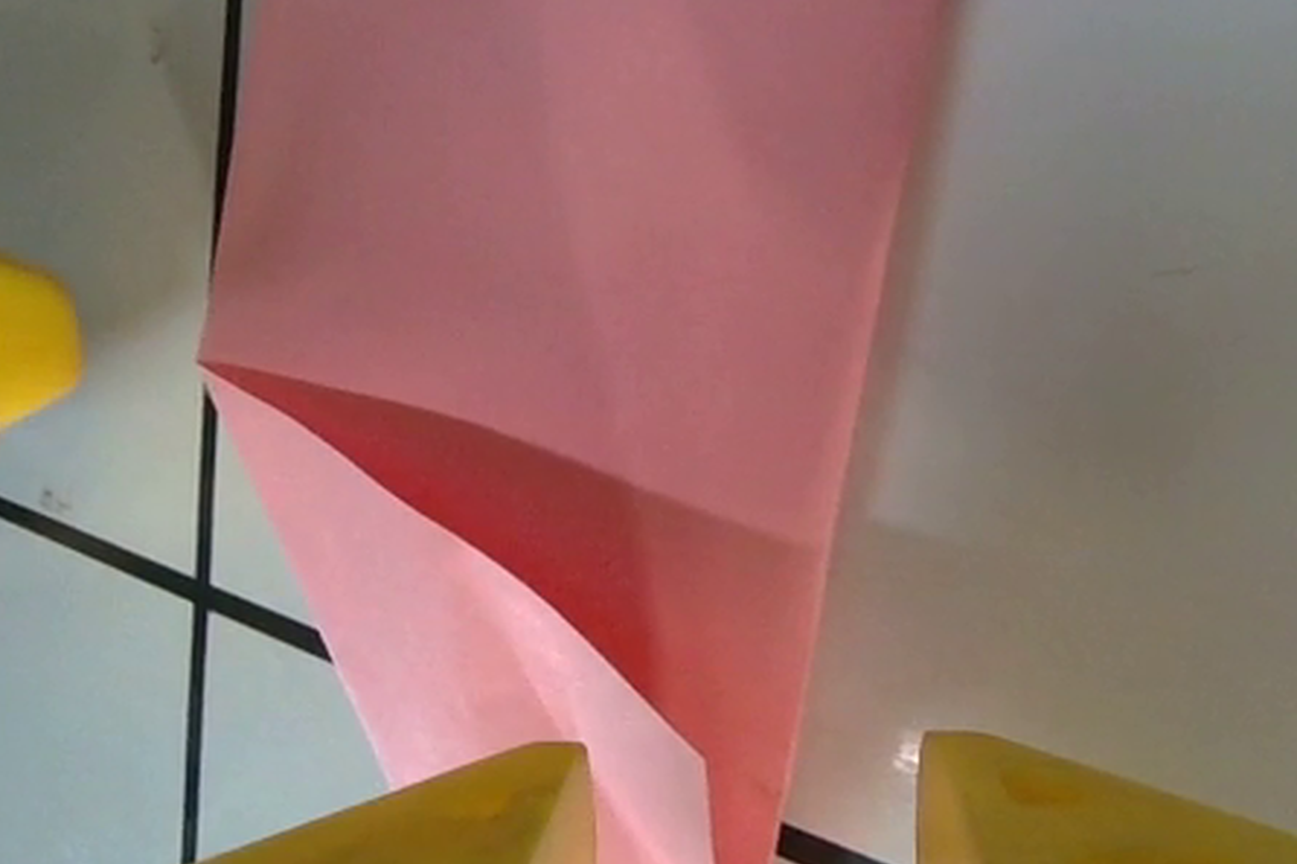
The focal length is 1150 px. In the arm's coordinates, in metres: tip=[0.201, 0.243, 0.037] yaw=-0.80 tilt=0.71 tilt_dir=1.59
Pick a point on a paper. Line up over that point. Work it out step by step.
Paper: pixel (615, 103)
Going straight down, the gripper lands at: (894, 711)
Gap right in the picture ≈ -0.031 m
Gap up in the picture ≈ 0.065 m
Picture right, in the arm's axes = (cos(yaw), sin(yaw)) = (cos(-0.80), sin(-0.80)) = (0.697, -0.717)
Picture up, in the arm's axes = (-sin(yaw), cos(yaw)) = (0.717, 0.697)
Move = gap right * picture right + gap up * picture up = -0.031 * (0.697, -0.717) + 0.065 * (0.717, 0.697) = (0.025, 0.068) m
Goal = tip + move = (0.201, 0.243) + (0.025, 0.068) = (0.226, 0.311) m
Length of the move = sqrt(0.025^2 + 0.068^2) = 0.072 m
Lined up before moving (within 0.02 m)? 0.072 >= 0.02, so no
